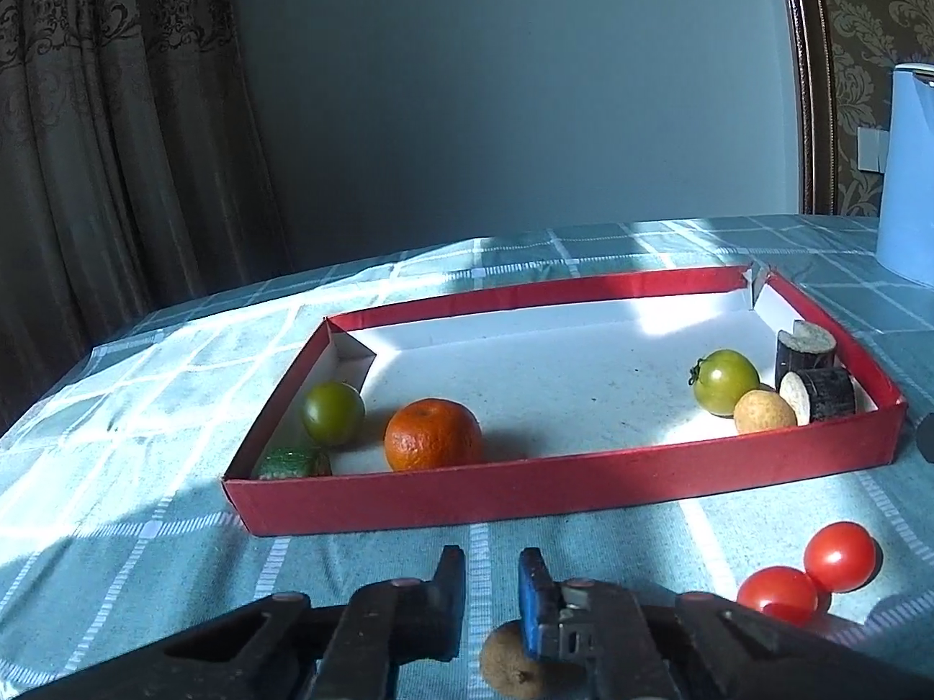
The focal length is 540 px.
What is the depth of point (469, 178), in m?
1.102
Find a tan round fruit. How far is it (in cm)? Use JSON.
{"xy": [760, 411], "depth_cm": 22.2}
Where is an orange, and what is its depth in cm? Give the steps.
Position in the image: (428, 434)
Opposite edges: (384, 437), (479, 428)
Size in the image = sqrt((479 - 384)^2 + (437 - 428)^2) = 95 px
Physical size: about 4.2 cm
Depth = focal length * physical size / size in the image = 540 * 4.2 / 95 = 23.9 cm
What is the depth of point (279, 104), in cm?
106.4
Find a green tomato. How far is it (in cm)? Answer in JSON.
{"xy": [724, 375], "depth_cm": 24.3}
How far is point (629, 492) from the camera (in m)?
0.210
